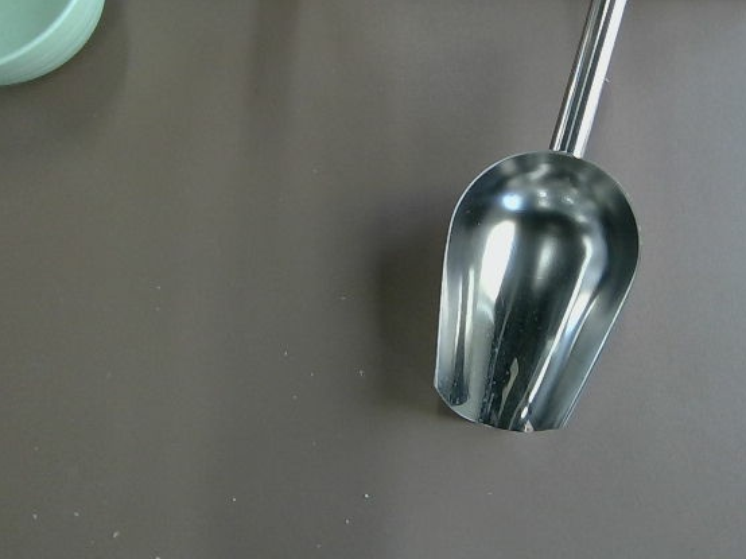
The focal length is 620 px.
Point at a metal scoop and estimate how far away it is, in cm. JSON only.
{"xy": [541, 255], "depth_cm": 33.1}
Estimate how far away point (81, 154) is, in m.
0.37
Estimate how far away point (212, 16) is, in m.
0.39
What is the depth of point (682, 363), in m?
0.34
